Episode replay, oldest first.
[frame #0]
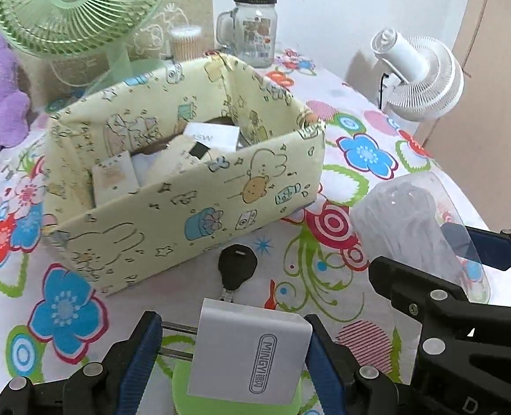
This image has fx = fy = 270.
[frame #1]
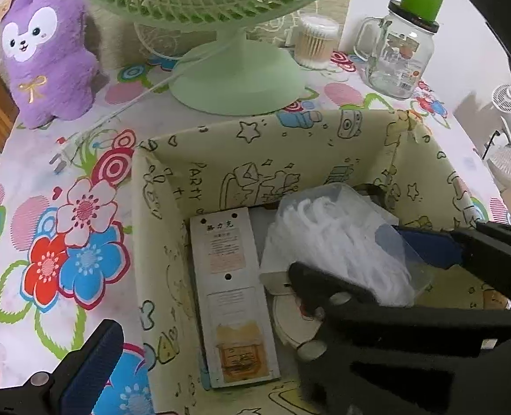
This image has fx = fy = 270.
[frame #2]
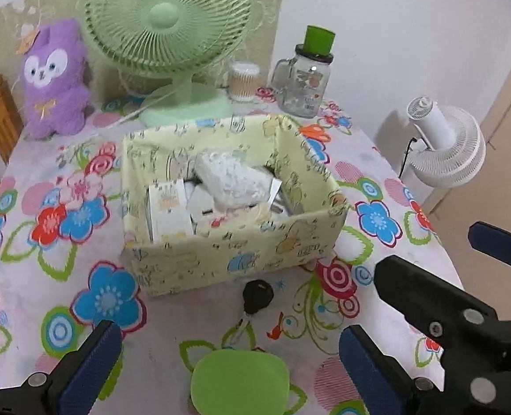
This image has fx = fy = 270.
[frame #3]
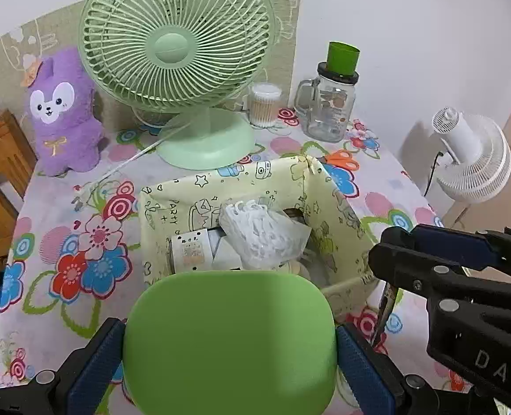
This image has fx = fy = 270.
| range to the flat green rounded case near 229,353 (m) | 0.094 |
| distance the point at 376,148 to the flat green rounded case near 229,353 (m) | 0.520 |
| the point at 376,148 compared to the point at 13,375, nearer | point at 13,375 |
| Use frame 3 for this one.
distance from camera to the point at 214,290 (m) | 0.106 |
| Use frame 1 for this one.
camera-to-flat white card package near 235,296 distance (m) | 0.165 |
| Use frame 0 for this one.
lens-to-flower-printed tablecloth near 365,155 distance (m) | 0.323 |
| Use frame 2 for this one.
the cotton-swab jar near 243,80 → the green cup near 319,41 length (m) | 0.167 |
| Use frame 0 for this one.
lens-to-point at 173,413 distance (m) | 0.144 |
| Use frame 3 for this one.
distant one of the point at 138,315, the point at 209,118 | point at 209,118 |
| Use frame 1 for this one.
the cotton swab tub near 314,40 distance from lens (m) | 0.318 |
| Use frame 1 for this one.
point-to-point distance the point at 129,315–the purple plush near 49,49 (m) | 0.308 |
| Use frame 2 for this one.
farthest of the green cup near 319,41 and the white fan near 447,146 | white fan |
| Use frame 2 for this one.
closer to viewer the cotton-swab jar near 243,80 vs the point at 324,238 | point at 324,238 |
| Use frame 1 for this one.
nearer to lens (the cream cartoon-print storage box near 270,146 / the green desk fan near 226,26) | cream cartoon-print storage box |
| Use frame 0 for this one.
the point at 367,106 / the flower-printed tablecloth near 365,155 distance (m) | 0.144 |
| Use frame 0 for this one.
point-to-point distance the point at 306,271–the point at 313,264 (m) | 0.009 |
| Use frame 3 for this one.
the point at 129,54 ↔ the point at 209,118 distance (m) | 0.213 |
